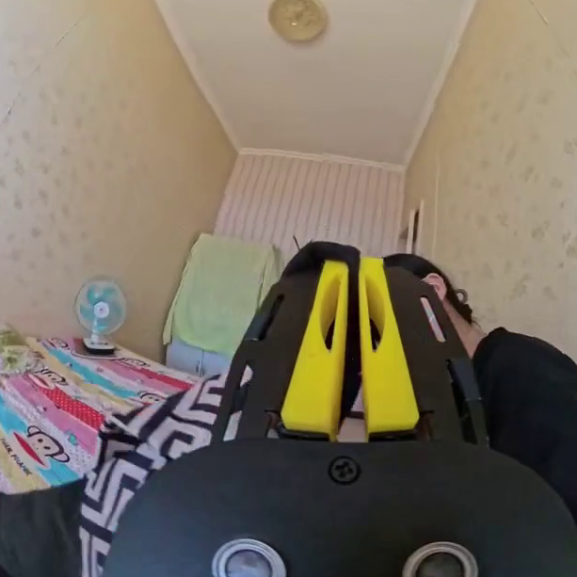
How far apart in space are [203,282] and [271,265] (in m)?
0.756

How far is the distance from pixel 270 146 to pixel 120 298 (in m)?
2.726

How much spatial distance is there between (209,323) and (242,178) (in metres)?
1.996

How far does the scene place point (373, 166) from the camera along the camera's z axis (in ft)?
10.858

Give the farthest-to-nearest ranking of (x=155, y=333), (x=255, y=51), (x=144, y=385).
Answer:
(x=155, y=333) > (x=255, y=51) > (x=144, y=385)

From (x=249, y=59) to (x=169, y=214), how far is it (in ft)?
5.493

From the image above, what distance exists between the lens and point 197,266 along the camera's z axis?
2.935 metres

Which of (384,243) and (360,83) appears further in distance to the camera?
(384,243)

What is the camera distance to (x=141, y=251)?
7.524 feet

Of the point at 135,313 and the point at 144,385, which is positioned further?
the point at 135,313

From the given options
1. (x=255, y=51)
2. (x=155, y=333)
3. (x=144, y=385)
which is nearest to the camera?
(x=144, y=385)

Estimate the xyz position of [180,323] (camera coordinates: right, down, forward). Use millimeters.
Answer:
(-1150, 370, 2754)

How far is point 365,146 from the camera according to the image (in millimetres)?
2941

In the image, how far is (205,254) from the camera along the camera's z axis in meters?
2.976

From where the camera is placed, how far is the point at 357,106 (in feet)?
7.628

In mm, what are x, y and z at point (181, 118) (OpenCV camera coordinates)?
(-1150, -1597, 2236)

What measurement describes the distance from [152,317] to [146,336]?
7.88 inches

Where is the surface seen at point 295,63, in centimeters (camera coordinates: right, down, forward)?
(-6.9, -204.8, 193.9)

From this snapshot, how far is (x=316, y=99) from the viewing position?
2350 millimetres

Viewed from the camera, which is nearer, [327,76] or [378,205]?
[327,76]

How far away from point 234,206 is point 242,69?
1693mm

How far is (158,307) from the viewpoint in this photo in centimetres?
268.6

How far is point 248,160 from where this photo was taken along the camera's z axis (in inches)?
140.11
